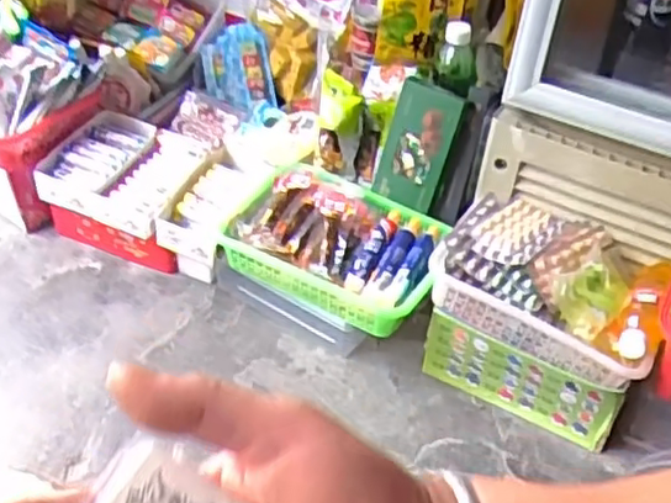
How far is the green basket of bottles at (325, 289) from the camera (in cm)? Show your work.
Edge pixels: (239, 204), (428, 294)
True span ≈ 26.6 cm
Span in pixels = √((428 − 239)² + (294 − 204)²) = 209 px
Focal length ≈ 810 px
Distance from the camera = focal length × true span ÷ span in pixels = 810 × 26.6 ÷ 209 = 103.1 cm
